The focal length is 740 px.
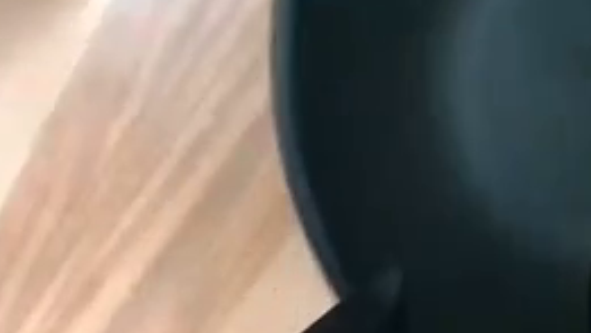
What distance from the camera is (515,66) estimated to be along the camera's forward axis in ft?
0.571

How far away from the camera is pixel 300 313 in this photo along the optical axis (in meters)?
0.192

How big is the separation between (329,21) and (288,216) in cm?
6.6

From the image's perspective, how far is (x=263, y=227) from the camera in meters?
0.190

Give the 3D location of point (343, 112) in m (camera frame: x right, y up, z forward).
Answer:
(0.010, 0.011, 0.145)

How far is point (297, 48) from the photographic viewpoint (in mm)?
122

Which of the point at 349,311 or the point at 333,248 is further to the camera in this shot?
the point at 333,248

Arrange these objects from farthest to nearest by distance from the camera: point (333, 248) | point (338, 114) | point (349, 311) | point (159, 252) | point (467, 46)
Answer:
point (159, 252) → point (467, 46) → point (338, 114) → point (333, 248) → point (349, 311)

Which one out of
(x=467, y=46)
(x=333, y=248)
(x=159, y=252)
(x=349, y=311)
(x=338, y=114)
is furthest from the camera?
(x=159, y=252)

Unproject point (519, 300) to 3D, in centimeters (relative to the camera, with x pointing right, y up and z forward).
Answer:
(5.1, -3.1, 16.2)

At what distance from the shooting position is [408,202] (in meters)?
0.160

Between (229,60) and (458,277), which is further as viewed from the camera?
(229,60)

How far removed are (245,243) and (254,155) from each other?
0.074 ft

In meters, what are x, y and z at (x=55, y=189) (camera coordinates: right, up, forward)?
(-0.058, -0.006, 0.193)

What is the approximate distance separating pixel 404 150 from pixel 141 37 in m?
0.072

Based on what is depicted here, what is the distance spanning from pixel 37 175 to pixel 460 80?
0.106m

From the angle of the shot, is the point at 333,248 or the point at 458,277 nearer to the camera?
the point at 333,248

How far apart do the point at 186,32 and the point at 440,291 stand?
89mm

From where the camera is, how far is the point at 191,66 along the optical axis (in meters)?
0.188

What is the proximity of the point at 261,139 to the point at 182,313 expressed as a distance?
49 millimetres

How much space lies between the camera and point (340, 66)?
0.145 meters

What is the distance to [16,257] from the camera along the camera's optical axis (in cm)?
19.6

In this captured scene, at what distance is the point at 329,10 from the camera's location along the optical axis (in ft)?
0.448
